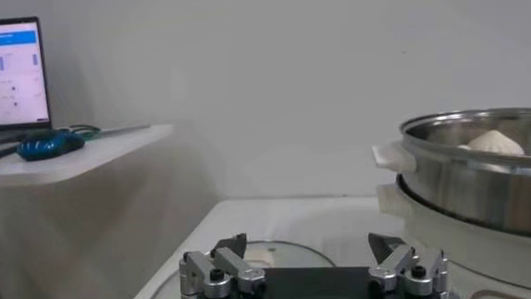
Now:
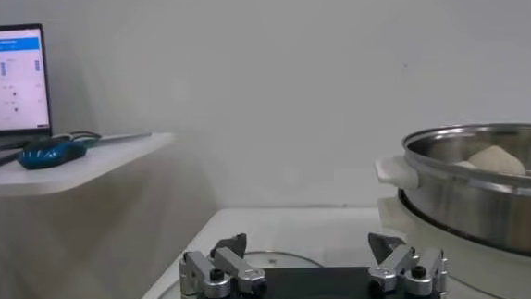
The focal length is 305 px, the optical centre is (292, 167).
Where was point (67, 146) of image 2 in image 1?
[65, 138]
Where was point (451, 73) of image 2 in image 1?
[451, 60]
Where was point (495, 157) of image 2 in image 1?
[494, 142]
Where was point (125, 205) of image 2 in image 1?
[126, 198]
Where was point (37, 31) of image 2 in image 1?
[33, 24]
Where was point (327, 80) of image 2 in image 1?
[326, 70]
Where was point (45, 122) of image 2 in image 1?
[45, 116]
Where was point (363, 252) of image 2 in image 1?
[363, 240]
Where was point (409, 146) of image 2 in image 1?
[407, 132]
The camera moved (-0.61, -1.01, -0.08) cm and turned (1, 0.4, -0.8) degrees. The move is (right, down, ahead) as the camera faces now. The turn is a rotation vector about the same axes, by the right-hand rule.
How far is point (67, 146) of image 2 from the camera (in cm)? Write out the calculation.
Match in image 1: (65, 138)
Lens distortion: small
Corrected for the turn = (65, 138) rotated by (-1, -0.4, 0.8) degrees = (62, 140)
Disparity in y = 140 - 146 = -6 px, too small to triangulate
Depth ≈ 45.2 cm
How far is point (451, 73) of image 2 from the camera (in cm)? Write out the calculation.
Match in image 1: (451, 60)
Lens distortion: small
Corrected for the turn = (451, 60) rotated by (-1, -0.4, 0.8) degrees = (449, 69)
Disparity in y = 69 - 73 = -4 px, too small to triangulate
Depth ≈ 64.0 cm
